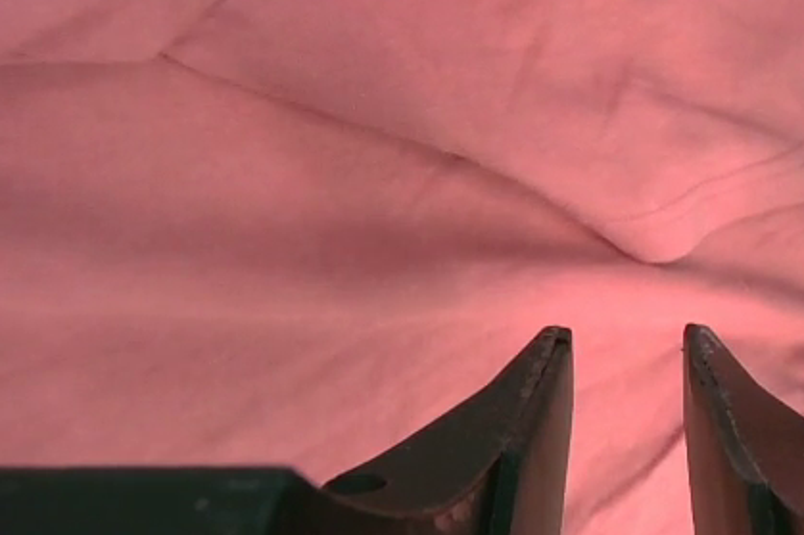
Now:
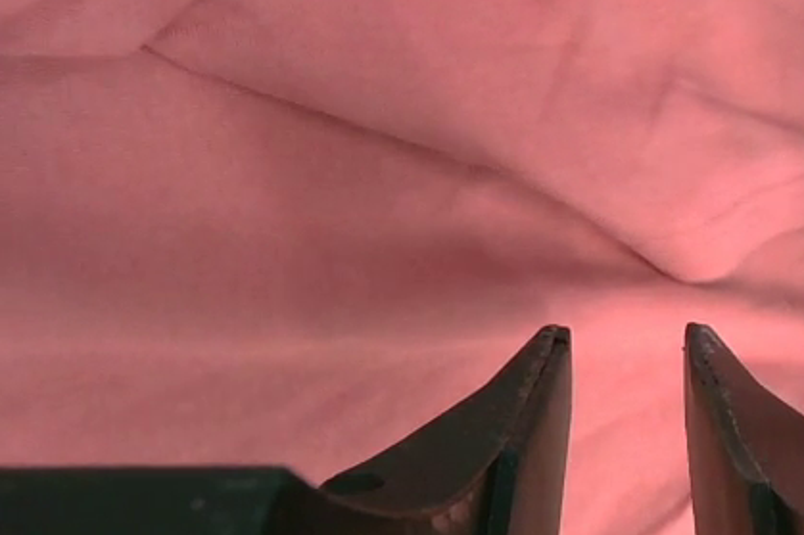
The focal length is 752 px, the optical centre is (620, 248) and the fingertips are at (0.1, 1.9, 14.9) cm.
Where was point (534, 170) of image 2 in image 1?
[501, 159]
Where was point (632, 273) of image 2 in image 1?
[595, 253]
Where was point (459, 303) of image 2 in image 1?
[438, 278]
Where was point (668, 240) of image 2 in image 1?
[627, 223]
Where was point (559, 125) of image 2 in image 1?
[523, 119]
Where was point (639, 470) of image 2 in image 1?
[608, 434]
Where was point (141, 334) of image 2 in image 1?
[158, 302]
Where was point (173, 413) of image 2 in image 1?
[186, 372]
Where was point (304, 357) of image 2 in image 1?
[301, 325]
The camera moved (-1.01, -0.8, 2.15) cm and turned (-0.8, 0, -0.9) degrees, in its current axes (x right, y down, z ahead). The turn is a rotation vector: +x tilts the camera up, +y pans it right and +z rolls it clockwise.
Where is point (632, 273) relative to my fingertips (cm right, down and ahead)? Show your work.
Match in image 1: (595, 253)
Lens distortion: small
With the camera's turn undone = (595, 253) rotated by (0.8, 0, 0.9) degrees = (595, 242)
Shift in x = 595 − 632 = -37 px
Pixels from centre = 595 − 620 = -25 px
Depth = (focal length × move right − pixels from centre × move ahead) / shift = (752 × (-1.01) − (-25) × 2.15) / (-37) = (-759.52 − (-53.75)) / (-37) = -705.77 / (-37) = 19.1 cm
Right of the camera = (x − centre x) × depth / focal length = (632 − 620) × 19.1 / 752 = 0.3 cm
Down from the camera = (y − centre y) × depth / focal length = (273 − 248) × 19.1 / 752 = 0.6 cm
From the fingertips = (right, down, depth) − fingertips = (0.3, 0.6, 19.1) − (0.1, 1.9, 14.9) = (0.2, -1.3, 4.2) cm
Would the fingertips close on that exact spot? no
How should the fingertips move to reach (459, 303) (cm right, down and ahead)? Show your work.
Match in image 1: (438, 278)
Lens distortion: small
With the camera's turn undone = (438, 278) rotated by (0.8, 0, 0.9) degrees = (438, 265)
Shift in y = 265 − 303 = -38 px
Pixels from centre = 265 − 248 = 17 px
Depth = (focal length × move down − pixels from centre × move ahead) / shift = (752 × (-0.8) − 17 × 2.15) / (-38) = (-601.6 − 36.55) / (-38) = -638.15 / (-38) = 16.8 cm
Right of the camera = (x − centre x) × depth / focal length = (459 − 620) × 16.8 / 752 = -3.6 cm
Down from the camera = (y − centre y) × depth / focal length = (303 − 248) × 16.8 / 752 = 1.2 cm
From the fingertips = (right, down, depth) − fingertips = (-3.6, 1.2, 16.8) − (0.1, 1.9, 14.9) = (-3.7, -0.7, 1.9) cm
Would the fingertips close on that exact spot? no
